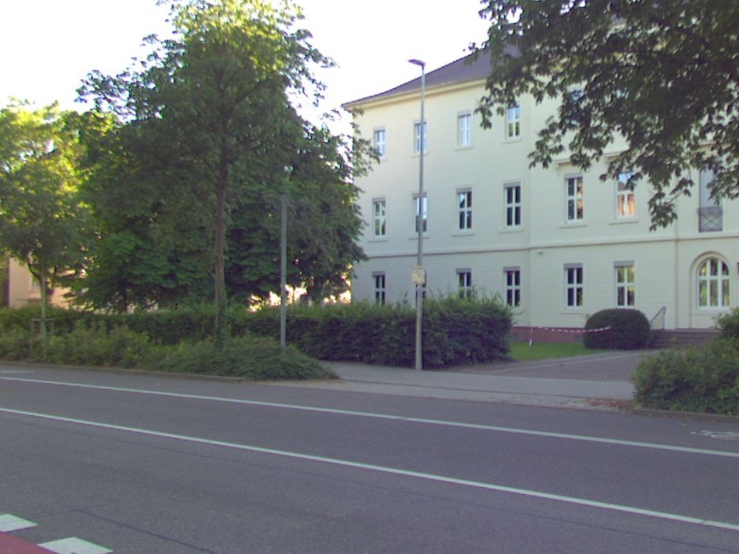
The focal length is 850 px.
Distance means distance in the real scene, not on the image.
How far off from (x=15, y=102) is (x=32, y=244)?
25.4 meters

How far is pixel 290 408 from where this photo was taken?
13755 millimetres

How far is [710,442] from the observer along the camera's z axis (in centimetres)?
986

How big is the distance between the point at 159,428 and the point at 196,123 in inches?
532

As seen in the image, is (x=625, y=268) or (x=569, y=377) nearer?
(x=569, y=377)

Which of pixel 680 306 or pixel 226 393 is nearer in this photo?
pixel 226 393

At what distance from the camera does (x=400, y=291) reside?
152 feet

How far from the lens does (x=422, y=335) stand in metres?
24.0

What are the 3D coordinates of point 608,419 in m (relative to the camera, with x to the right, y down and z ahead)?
(3.57, 2.08, 12.32)

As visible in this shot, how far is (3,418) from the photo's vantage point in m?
12.2

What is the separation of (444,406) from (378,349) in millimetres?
10830

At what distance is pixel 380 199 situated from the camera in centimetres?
4755

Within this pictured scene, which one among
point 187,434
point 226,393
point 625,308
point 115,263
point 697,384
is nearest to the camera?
point 187,434

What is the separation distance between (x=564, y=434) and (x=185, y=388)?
34.3ft

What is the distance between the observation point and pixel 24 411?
13.4m

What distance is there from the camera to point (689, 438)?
10.1 m

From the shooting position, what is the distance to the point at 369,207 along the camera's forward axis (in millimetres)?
48016

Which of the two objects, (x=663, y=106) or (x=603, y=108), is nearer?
(x=663, y=106)

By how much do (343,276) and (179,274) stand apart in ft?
21.7

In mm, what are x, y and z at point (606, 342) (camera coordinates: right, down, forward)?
(8919, 2385, 31035)

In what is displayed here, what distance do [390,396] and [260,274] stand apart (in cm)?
1874

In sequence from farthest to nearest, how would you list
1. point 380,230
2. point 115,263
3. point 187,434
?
point 380,230, point 115,263, point 187,434

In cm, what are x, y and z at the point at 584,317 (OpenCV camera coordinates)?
(977, 176, 3758)
